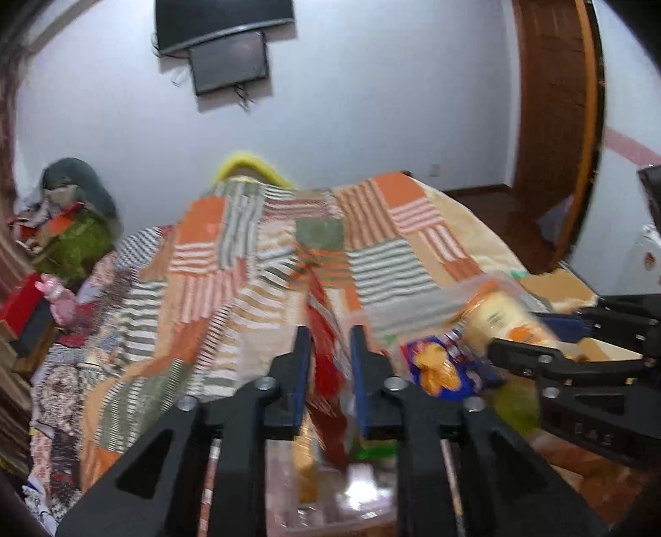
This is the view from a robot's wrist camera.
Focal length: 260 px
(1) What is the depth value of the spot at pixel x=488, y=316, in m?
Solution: It's about 0.138 m away.
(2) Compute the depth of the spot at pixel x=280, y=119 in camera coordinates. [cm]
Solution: 122.9 cm from the camera.
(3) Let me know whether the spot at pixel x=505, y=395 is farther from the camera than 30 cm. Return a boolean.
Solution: False
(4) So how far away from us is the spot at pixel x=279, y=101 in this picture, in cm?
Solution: Its depth is about 116.9 cm.
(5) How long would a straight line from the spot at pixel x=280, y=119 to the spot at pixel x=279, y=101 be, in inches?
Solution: About 4.0 in apart.
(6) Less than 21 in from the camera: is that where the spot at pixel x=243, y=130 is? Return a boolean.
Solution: False
